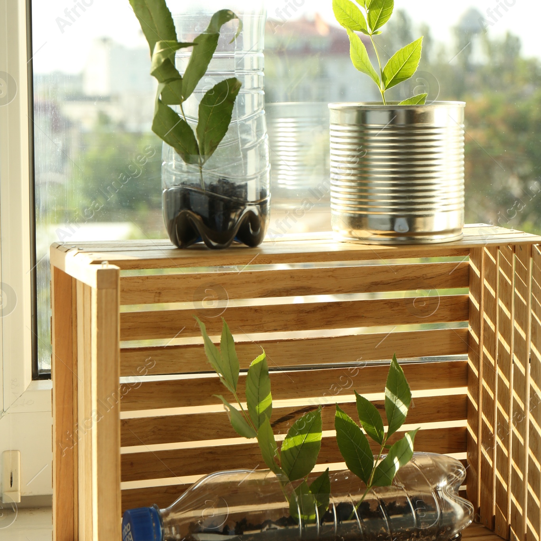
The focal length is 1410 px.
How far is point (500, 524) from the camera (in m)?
1.127
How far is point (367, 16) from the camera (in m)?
1.067
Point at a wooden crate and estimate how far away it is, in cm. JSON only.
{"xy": [312, 358], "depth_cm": 116.3}
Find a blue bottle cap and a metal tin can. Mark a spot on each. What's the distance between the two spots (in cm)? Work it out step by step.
Blue bottle cap: at (142, 533), depth ≈ 99.4 cm
Metal tin can: at (396, 171), depth ≈ 103.1 cm
Gap across the image ≈ 31.2 cm
Depth gap = 103.1 - 99.4 = 3.7 cm
Straight-line distance = sqrt(gap across the image^2 + depth gap^2) = sqrt(31.2^2 + 3.7^2) = 31.4 cm
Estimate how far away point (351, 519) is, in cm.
105.1
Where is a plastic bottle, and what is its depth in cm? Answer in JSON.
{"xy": [233, 55], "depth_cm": 108.2}
